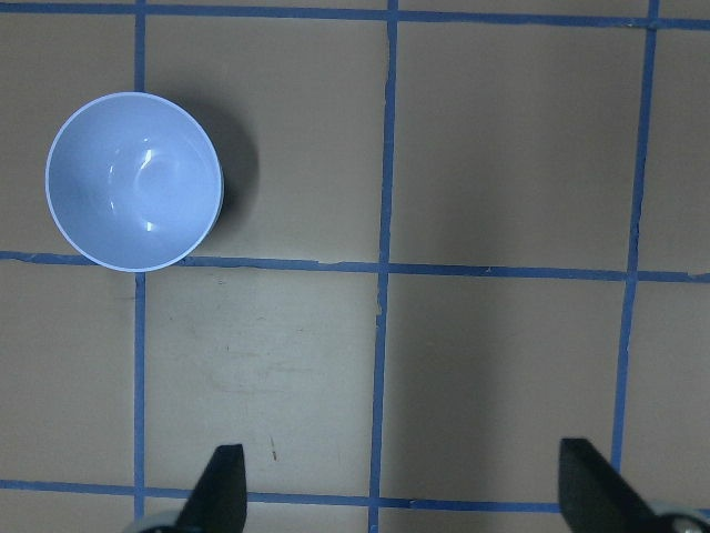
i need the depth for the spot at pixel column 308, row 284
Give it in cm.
50.4 cm

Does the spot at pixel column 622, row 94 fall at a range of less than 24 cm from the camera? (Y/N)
N

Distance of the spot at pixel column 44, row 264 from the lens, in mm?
507 mm

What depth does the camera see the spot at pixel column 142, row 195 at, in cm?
49.5 cm

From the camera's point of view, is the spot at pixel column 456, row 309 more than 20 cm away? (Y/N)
Y

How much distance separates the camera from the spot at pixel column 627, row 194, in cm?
49.0 cm

